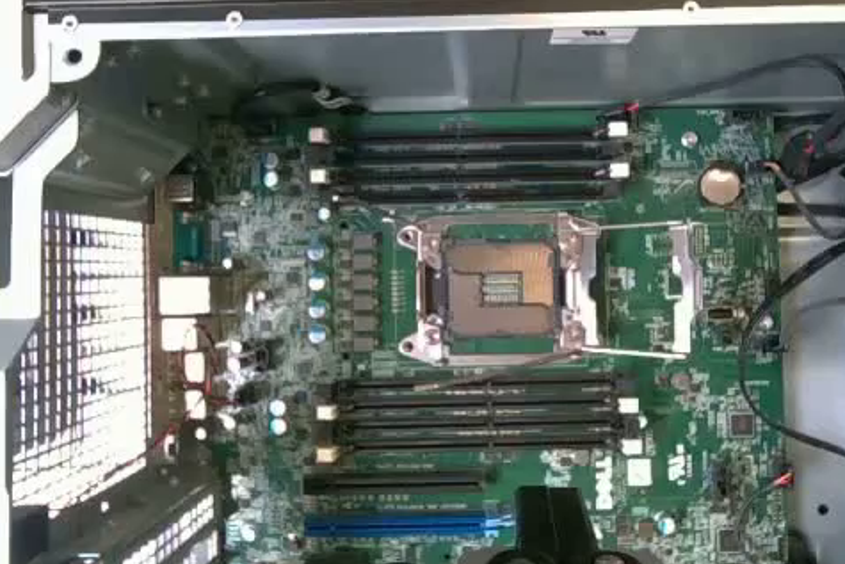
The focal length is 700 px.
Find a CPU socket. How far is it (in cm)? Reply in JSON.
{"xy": [502, 278], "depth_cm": 35.8}
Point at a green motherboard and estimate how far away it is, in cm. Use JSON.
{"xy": [470, 308], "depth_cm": 35.8}
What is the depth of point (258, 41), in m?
0.256
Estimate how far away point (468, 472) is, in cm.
35.5
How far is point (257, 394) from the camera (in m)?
0.358
